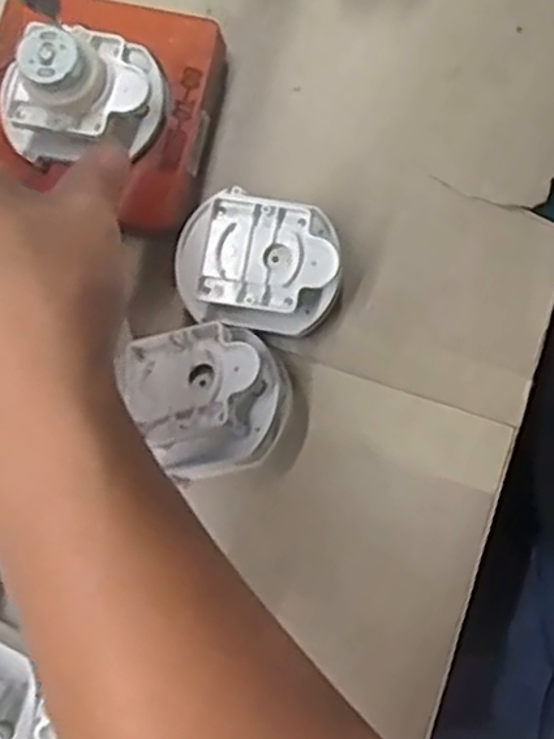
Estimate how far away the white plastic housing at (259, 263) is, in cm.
36.2
